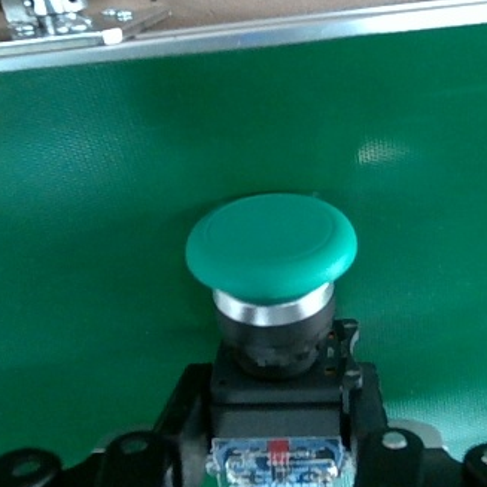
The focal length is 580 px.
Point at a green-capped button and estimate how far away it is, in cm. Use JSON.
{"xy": [271, 247], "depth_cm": 12.5}
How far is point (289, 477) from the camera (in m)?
0.14
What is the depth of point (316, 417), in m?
0.13
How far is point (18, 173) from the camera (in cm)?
13.4
